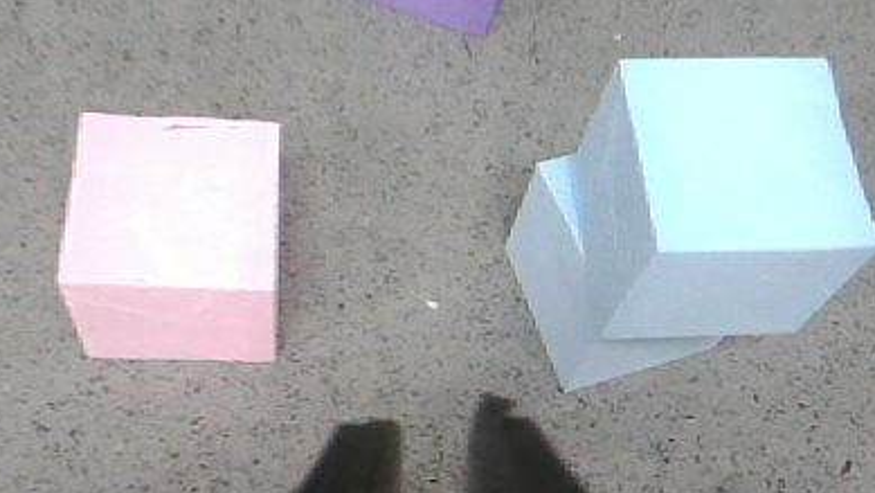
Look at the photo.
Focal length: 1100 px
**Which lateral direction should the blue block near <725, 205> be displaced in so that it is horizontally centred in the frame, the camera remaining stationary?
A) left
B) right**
A)

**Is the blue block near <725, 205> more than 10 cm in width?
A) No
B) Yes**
A)

